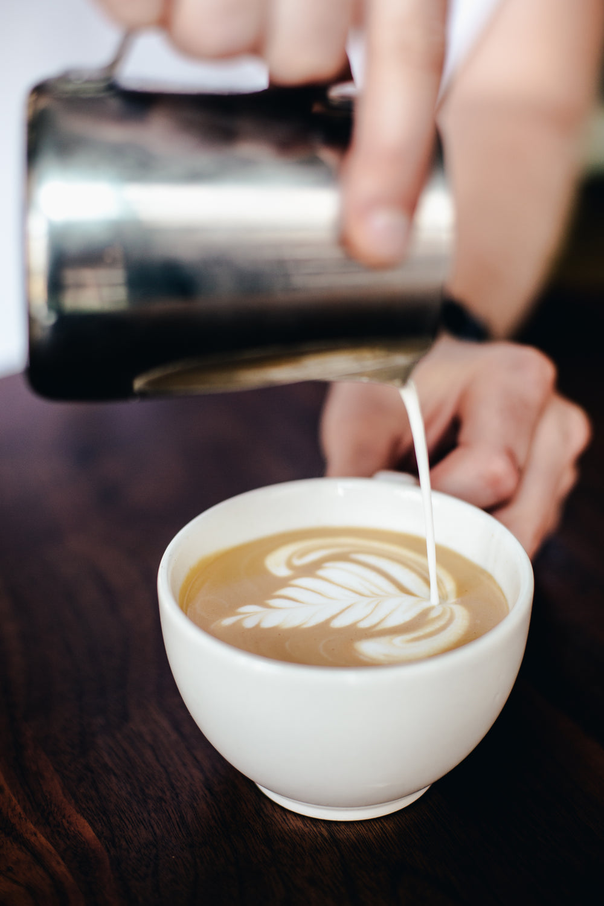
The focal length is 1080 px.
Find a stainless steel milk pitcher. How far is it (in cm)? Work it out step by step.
Pixel: (208, 244)
Edges: (30, 208), (439, 295)
Size in pixels = √((439 − 30)² + (295 − 208)²) = 418 px
Real size ≈ 12.0 cm
Distance from the camera = focal length × real size ÷ size in pixels = 1080 × 12.0 ÷ 418 = 31.0 cm
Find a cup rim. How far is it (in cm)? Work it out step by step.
Pixel: (334, 668)
Edges: (157, 589), (530, 594)
Size in pixels = √((530 − 157)² + (594 − 589)²) = 373 px
Real size ≈ 10.8 cm
Distance from the camera = focal length × real size ÷ size in pixels = 1080 × 10.8 ÷ 373 = 31.3 cm
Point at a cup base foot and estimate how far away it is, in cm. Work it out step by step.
Pixel: (337, 811)
Edges: (257, 786), (417, 798)
Size in pixels = √((417 − 257)² + (798 − 786)²) = 160 px
Real size ≈ 4.8 cm
Distance from the camera = focal length × real size ÷ size in pixels = 1080 × 4.8 ÷ 160 = 32.4 cm
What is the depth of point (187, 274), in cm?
30.4
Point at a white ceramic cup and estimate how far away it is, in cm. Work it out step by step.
Pixel: (345, 706)
Edges: (171, 666), (522, 655)
Size in pixels = √((522 − 171)² + (666 − 655)²) = 351 px
Real size ≈ 10.1 cm
Distance from the camera = focal length × real size ÷ size in pixels = 1080 × 10.1 ÷ 351 = 31.1 cm
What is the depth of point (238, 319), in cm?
31.1
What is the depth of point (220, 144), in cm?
30.8
